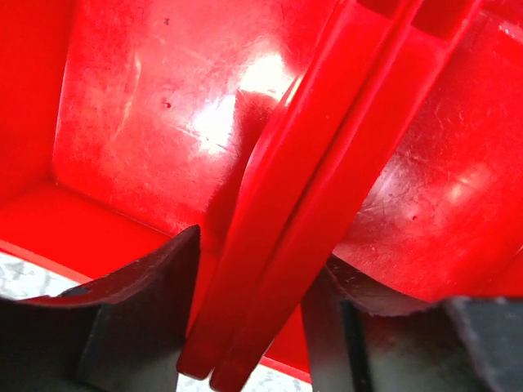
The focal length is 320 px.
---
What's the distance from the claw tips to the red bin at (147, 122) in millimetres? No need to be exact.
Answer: approx 70 mm
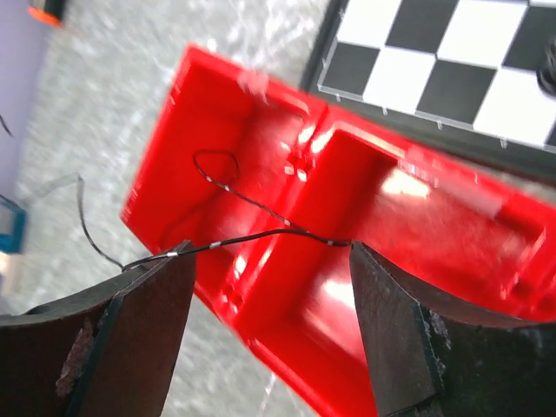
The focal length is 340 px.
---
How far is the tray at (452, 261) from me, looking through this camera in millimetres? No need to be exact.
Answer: Its depth is about 216 mm.
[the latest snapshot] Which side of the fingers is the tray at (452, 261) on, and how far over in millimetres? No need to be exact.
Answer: Maybe 112 mm right.
